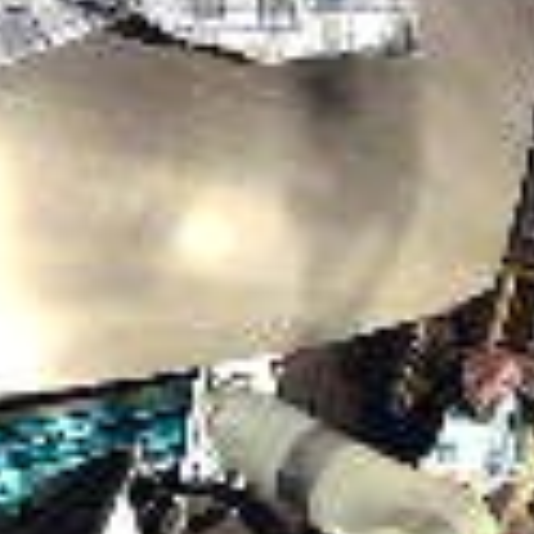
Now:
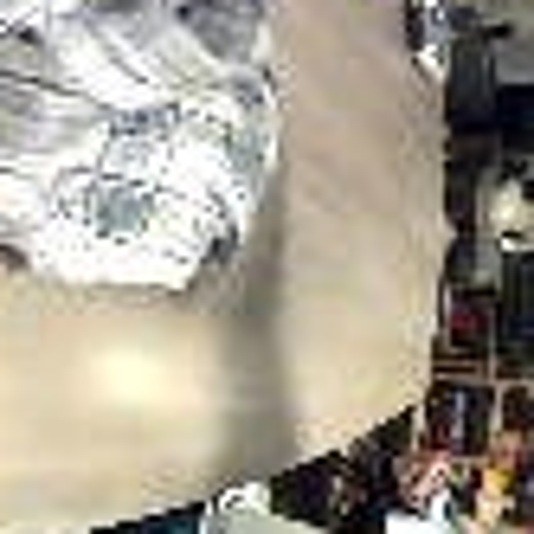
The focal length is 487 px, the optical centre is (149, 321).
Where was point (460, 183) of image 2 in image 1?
out of view
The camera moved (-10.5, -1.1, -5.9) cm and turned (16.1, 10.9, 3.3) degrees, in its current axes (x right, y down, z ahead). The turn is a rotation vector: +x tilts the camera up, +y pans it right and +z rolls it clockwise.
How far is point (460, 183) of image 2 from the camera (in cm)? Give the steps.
Match in image 1: out of view, so can't triangulate
Depth ~ 234.0 cm
